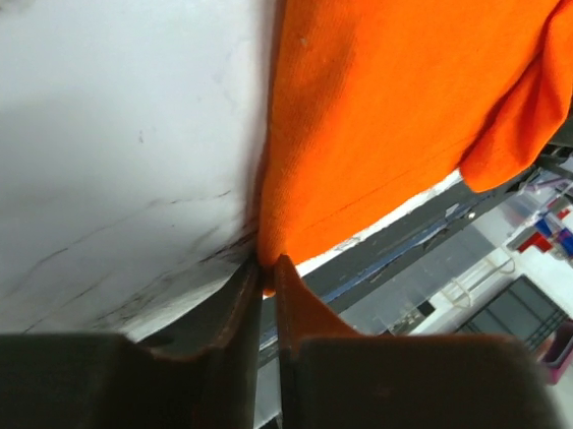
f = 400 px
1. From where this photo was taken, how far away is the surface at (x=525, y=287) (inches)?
103.5 in
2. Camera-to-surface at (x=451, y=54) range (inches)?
4.6 in
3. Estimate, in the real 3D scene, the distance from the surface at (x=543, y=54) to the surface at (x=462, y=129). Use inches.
1.6 in
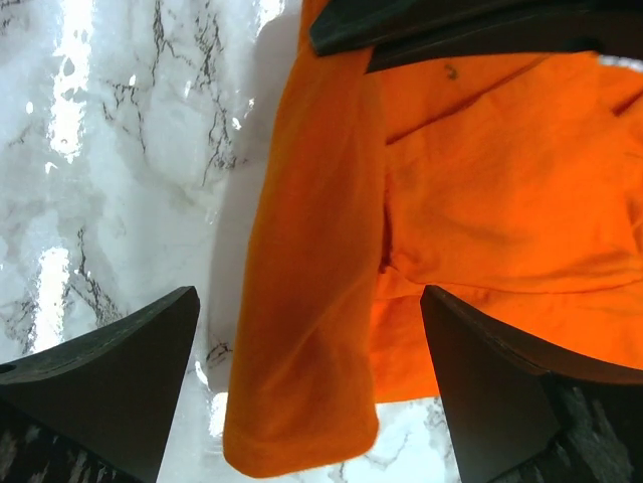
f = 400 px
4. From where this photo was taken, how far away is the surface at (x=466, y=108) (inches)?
8.3 in
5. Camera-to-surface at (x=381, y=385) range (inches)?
8.2 in
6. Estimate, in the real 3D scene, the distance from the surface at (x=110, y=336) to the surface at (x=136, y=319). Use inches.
0.5 in
